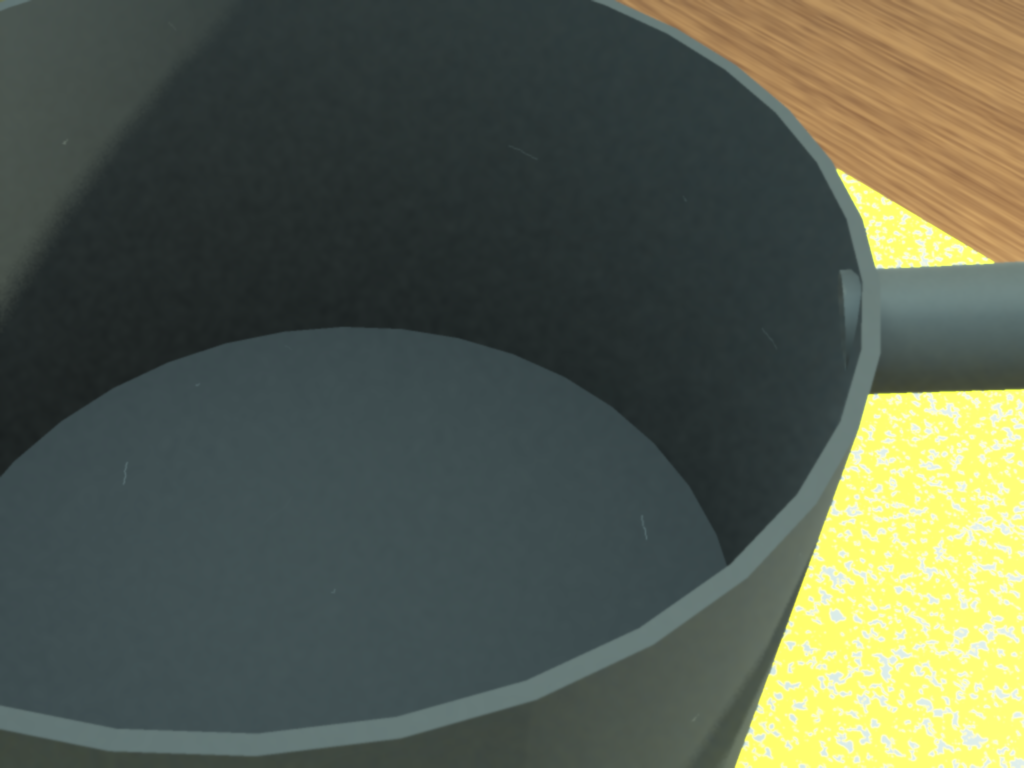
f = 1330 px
**Question:** Point column 63, row 434: less than 50 cm from camera?
**Answer:** Yes

**Question:** how far away is point column 4, row 538 from the camera in this shot
[centimetres] Tell me briefly.
**Answer:** Roughly 31.8 cm from the viewpoint.

**Question:** I'd like the distance from the camera to point column 463, row 538. [centimetres] Tell me briefly.
**Answer:** Roughly 32.2 cm from the viewpoint.

